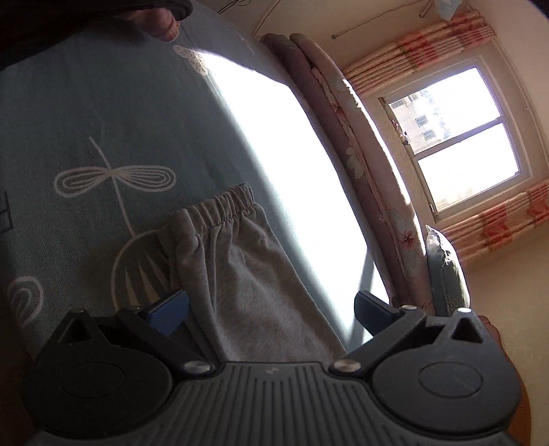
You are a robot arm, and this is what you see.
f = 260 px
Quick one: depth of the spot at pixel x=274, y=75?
The spot at pixel x=274, y=75 appears at a camera distance of 696 mm.

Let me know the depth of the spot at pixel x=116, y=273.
The spot at pixel x=116, y=273 is at a depth of 157 mm.

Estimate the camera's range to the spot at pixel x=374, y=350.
The z-distance from the camera to the spot at pixel x=374, y=350 is 69 mm.

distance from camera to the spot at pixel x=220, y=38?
The distance between the camera and the spot at pixel x=220, y=38 comes out to 465 mm.

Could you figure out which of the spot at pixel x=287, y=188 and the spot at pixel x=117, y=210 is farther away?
Comparing the spot at pixel x=117, y=210 and the spot at pixel x=287, y=188, the more distant object is the spot at pixel x=287, y=188.

